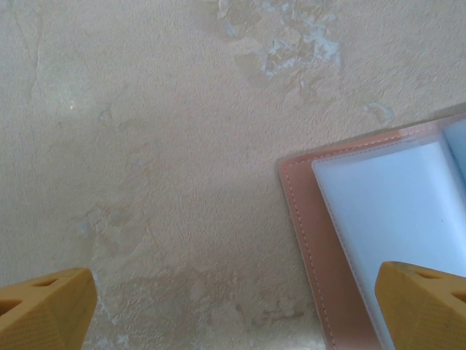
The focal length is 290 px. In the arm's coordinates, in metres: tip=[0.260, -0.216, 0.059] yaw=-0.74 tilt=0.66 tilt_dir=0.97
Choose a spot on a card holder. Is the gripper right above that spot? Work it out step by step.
Card holder: pixel (416, 147)
Spot straight below the gripper: (241, 262)
Gap right in the image ≈ 0.081 m
Gap up in the image ≈ 0.052 m
Image right, in the arm's axes = (cos(yaw), sin(yaw)) = (cos(-0.74), sin(-0.74)) = (0.738, -0.674)
Image up, in the arm's axes = (-sin(yaw), cos(yaw)) = (0.674, 0.738)
Move = gap right * image right + gap up * image up = 0.081 * (0.738, -0.674) + 0.052 * (0.674, 0.738) = (0.095, -0.016) m
New position = tip + move = (0.260, -0.216) + (0.095, -0.016) = (0.355, -0.232) m
Length of the move = sqrt(0.095^2 + (-0.016)^2) = 0.096 m
Lined up (within 0.02 m)? 0.096 >= 0.02, so no
